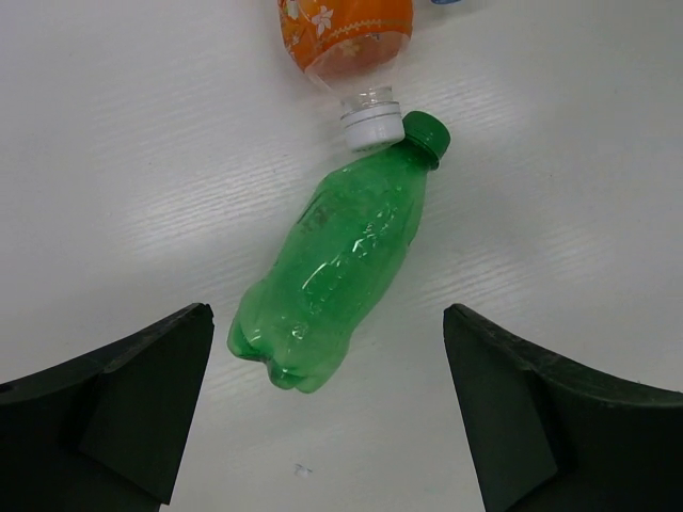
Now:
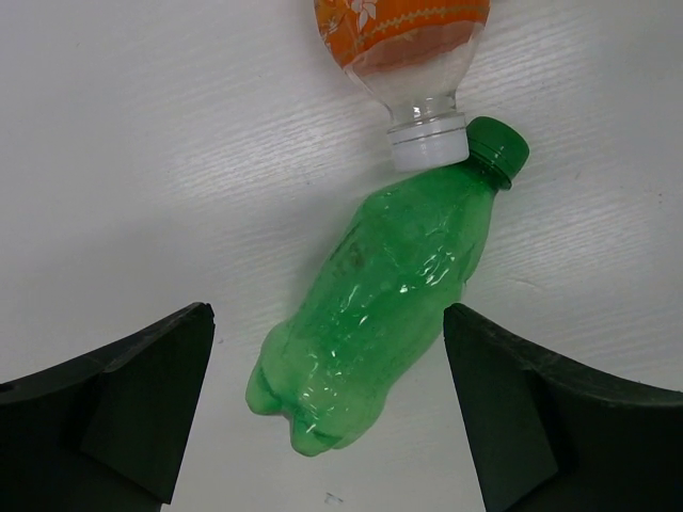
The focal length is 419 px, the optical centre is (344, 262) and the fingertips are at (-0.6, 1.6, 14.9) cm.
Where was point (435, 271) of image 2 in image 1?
[385, 223]
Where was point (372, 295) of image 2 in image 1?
[334, 247]
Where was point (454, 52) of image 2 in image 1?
[388, 63]
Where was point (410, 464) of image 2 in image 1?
[371, 430]
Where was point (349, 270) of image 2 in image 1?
[315, 227]
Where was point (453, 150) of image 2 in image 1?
[392, 129]
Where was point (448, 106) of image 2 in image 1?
[387, 97]
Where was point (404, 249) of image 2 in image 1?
[359, 209]
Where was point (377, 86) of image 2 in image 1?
[332, 83]
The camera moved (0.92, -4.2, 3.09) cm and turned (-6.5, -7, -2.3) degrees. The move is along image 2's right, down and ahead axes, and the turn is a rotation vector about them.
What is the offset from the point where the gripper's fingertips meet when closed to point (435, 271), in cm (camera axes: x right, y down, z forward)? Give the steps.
Same point in image 1: (385, 223)
Lens distortion: small
With the camera's turn undone = (385, 223) rotated by (6.5, 7, 2.3) degrees = (441, 176)
Disparity in y = 176 − 271 = -95 px
Pixels from centre = 176 − 262 = -86 px
Depth = (focal length × move down − pixels from centre × move ahead) ÷ disparity = (419 × (-4.2) − (-86) × 3.09) ÷ (-95) = (-1759.8 − (-265.74)) ÷ (-95) = -1494.06 ÷ (-95) = 15.7 cm
Right of the camera = (x − centre x) × depth ÷ focal length = (435 − 344) × 15.7 ÷ 419 = 3.4 cm
Down from the camera = (y − centre y) × depth ÷ focal length = (271 − 262) × 15.7 ÷ 419 = 0.3 cm
Offset = (right, down, depth) − fingertips = (3.4, 0.3, 15.7) − (-0.6, 1.6, 14.9) = (4.0, -1.3, 0.8) cm
Would the fingertips close on that exact spot? maybe
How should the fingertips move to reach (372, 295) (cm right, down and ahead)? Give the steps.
Same point in image 1: (334, 247)
Lens distortion: small
With the camera's turn undone = (334, 247) rotated by (6.5, 7, 2.3) degrees = (387, 199)
Disparity in y = 199 − 295 = -96 px
Pixels from centre = 199 − 262 = -63 px
Depth = (focal length × move down − pixels from centre × move ahead) ÷ disparity = (419 × (-4.2) − (-63) × 3.09) ÷ (-96) = (-1759.8 − (-194.67)) ÷ (-96) = -1565.13 ÷ (-96) = 16.3 cm
Right of the camera = (x − centre x) × depth ÷ focal length = (372 − 344) × 16.3 ÷ 419 = 1.1 cm
Down from the camera = (y − centre y) × depth ÷ focal length = (295 − 262) × 16.3 ÷ 419 = 1.3 cm
Offset = (right, down, depth) − fingertips = (1.1, 1.3, 16.3) − (-0.6, 1.6, 14.9) = (1.7, -0.3, 1.4) cm
Would the fingertips close on that exact spot? maybe
